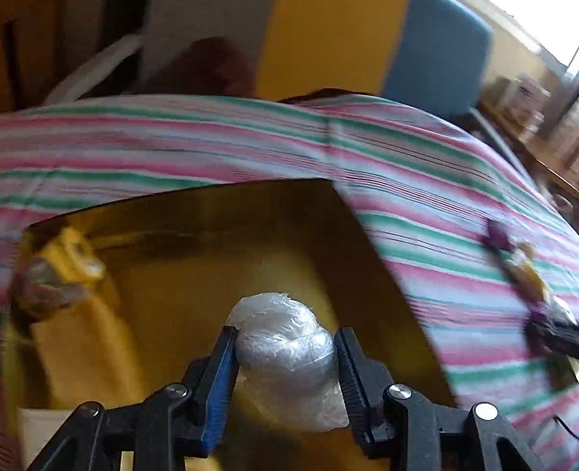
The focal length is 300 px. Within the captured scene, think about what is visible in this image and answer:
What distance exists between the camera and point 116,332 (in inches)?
6.46

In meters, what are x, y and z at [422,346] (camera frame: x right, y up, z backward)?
(0.092, -0.075, -0.180)

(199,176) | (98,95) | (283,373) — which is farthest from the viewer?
(98,95)

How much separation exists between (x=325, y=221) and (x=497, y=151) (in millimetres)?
837

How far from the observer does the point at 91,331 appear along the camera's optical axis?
151 mm

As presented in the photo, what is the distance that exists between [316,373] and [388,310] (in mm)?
123

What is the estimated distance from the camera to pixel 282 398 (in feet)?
0.347

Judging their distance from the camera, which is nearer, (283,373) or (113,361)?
(283,373)

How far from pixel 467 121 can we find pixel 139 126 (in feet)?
3.420

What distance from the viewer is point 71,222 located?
0.192m

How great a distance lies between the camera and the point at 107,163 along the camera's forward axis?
0.955 ft

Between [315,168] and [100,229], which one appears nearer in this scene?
[100,229]

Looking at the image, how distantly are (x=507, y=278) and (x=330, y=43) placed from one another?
29.78 inches

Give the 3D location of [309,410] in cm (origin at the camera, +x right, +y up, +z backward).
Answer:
(0.8, -7.1, -10.7)

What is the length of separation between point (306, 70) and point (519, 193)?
0.659 metres

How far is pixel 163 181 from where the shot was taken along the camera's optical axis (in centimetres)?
29.0

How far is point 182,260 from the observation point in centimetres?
23.8

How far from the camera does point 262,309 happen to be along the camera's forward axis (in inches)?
4.86

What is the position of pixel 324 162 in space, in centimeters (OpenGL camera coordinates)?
(4.5, 9.3, -37.0)

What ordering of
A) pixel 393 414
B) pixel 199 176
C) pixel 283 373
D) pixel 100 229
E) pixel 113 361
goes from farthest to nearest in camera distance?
pixel 199 176 → pixel 100 229 → pixel 113 361 → pixel 283 373 → pixel 393 414

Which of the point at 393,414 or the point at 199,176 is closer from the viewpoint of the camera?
the point at 393,414

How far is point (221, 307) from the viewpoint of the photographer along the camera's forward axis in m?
0.220

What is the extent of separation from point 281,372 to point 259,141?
0.314m
